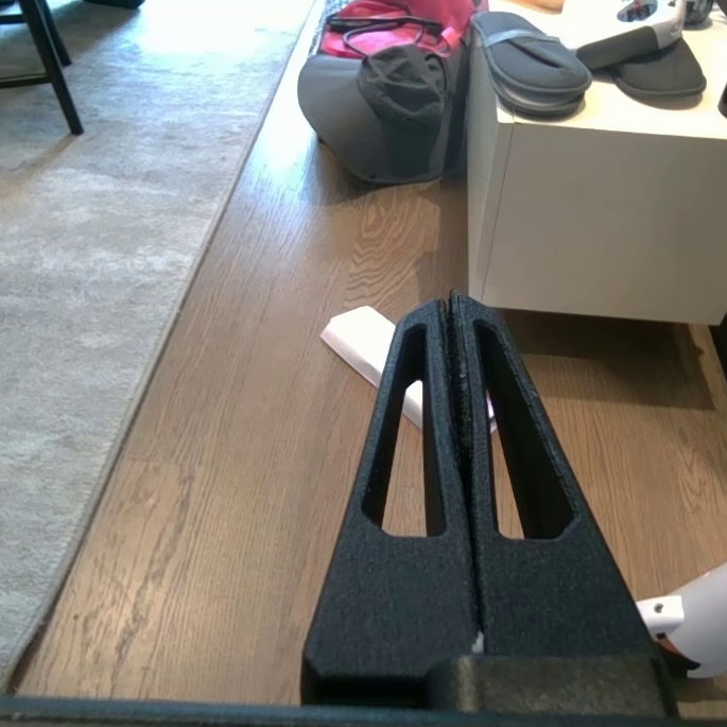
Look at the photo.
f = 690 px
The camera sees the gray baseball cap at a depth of 130 centimetres.
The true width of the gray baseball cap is 29 centimetres.
